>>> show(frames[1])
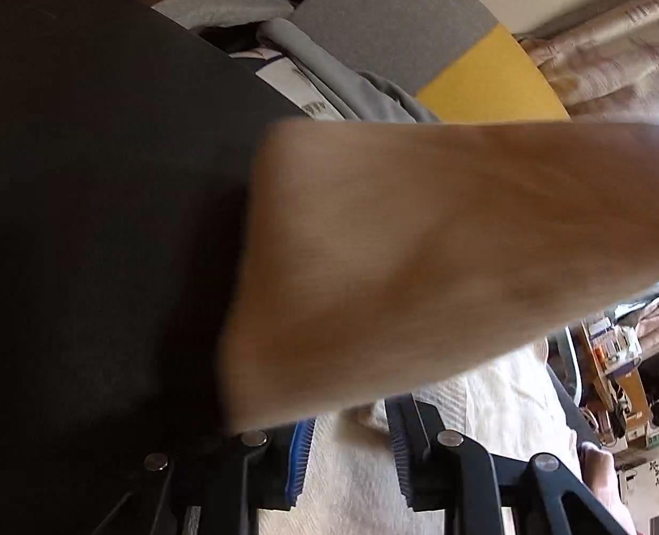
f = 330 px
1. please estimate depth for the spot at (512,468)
65mm
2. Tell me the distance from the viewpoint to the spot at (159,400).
100mm
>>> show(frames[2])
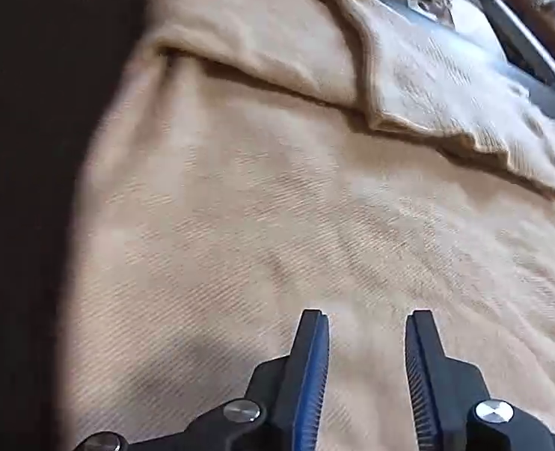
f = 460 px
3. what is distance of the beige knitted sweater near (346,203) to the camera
232mm
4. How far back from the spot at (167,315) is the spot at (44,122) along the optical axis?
35mm
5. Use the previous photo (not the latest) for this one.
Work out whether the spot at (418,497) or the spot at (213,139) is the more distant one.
the spot at (213,139)
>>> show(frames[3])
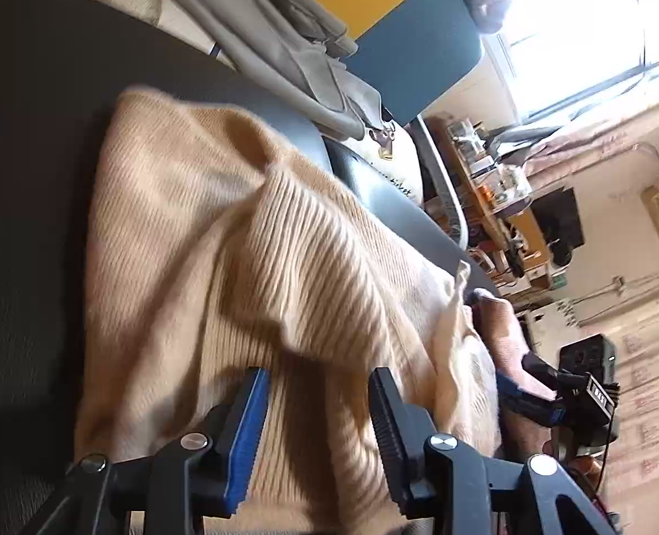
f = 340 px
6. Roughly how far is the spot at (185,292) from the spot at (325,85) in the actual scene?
647mm
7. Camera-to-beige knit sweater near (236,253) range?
135mm
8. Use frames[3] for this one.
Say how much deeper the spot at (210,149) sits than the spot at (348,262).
39mm
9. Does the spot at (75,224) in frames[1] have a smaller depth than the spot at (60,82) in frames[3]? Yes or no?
yes
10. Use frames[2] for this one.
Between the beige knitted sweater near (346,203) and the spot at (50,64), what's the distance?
175mm
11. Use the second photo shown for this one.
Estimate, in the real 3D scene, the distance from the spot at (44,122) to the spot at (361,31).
219mm
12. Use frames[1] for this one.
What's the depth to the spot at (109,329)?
101mm
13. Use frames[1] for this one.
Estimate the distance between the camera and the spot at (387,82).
673mm
